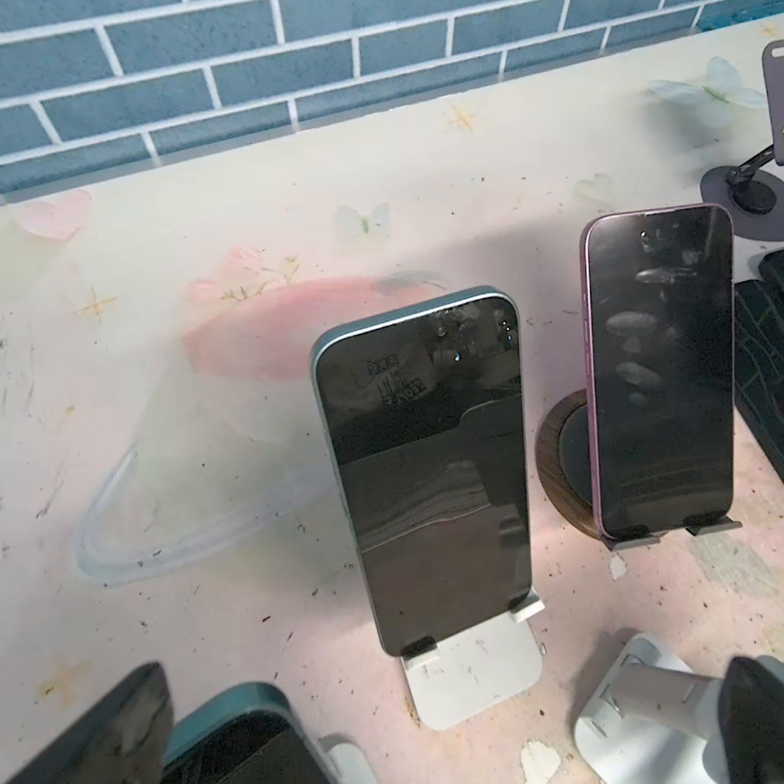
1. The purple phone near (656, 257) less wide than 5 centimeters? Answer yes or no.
no
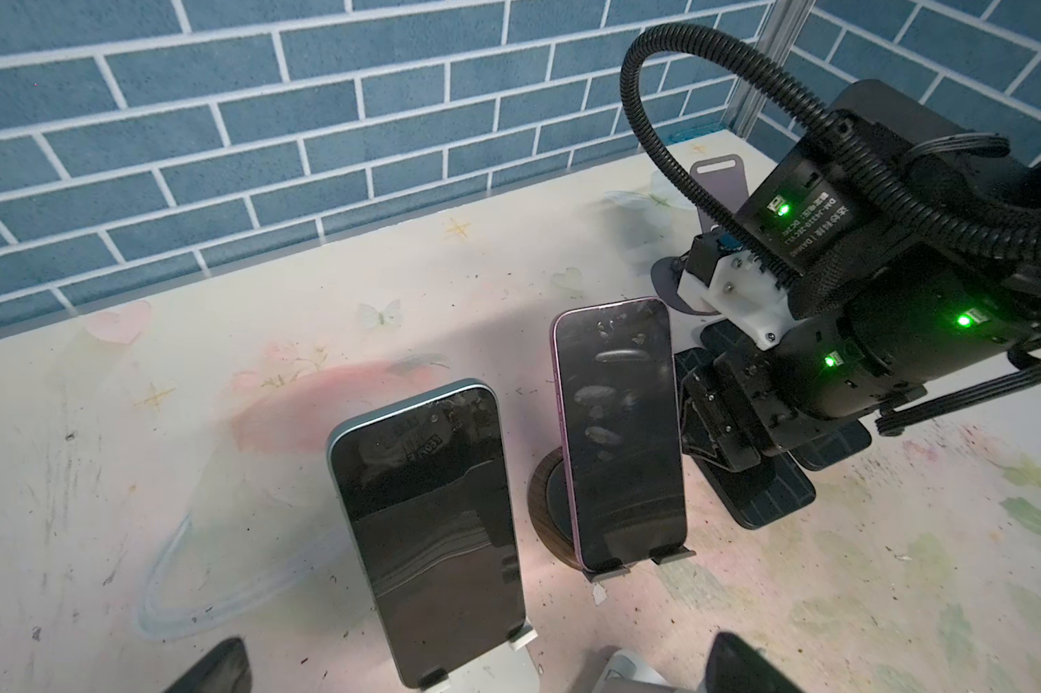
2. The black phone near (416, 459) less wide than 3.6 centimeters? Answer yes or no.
no
